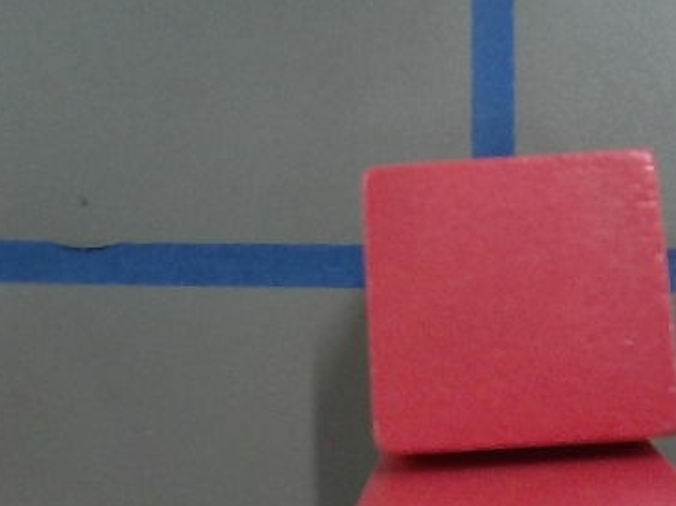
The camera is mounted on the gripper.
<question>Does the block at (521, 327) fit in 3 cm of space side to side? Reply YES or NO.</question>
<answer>NO</answer>
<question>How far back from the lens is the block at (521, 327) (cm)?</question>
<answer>14.4 cm</answer>
